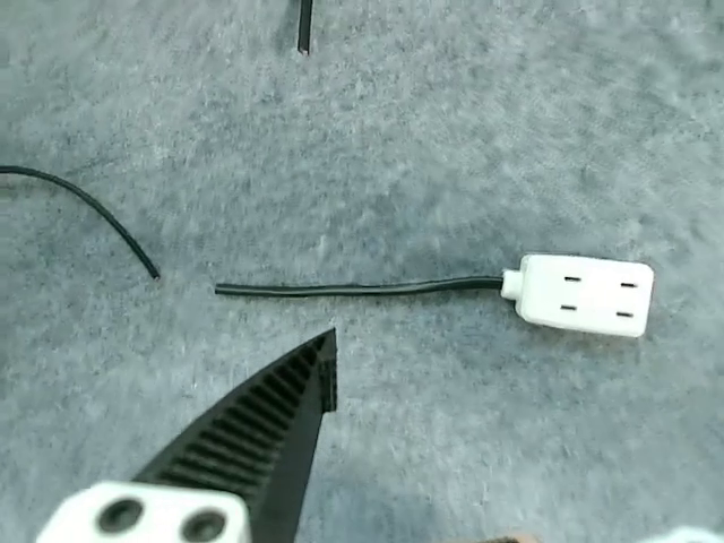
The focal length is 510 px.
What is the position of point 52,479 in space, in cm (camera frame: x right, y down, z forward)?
(-15.7, 10.5, 26.0)

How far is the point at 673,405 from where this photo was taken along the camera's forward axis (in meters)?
0.222

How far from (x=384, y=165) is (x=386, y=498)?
6.05 inches

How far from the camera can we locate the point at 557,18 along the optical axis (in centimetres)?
21.7

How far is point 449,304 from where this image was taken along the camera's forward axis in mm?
231

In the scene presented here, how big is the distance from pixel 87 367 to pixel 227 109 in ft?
0.472

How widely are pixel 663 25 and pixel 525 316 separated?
13.4 cm

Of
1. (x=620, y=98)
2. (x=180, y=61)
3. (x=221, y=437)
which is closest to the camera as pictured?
(x=221, y=437)

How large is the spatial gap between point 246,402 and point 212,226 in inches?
6.02

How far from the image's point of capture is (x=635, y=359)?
0.223 metres

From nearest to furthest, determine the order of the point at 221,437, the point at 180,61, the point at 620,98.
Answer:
the point at 221,437, the point at 620,98, the point at 180,61

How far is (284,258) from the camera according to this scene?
238 millimetres

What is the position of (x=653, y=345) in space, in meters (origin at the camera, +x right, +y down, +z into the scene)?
(0.126, 0.032, 0.222)

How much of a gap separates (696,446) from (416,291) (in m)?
0.138

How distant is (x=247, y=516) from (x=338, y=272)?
0.164 m

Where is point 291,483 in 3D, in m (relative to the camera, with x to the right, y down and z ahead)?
(-0.013, 0.041, 0.099)

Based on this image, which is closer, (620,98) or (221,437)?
(221,437)

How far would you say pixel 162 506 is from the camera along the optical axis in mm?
73

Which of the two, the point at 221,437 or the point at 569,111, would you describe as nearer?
the point at 221,437

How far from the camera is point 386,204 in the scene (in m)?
0.230

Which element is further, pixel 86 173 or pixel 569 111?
pixel 86 173

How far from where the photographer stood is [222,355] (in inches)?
9.57

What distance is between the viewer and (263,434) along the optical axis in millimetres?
97
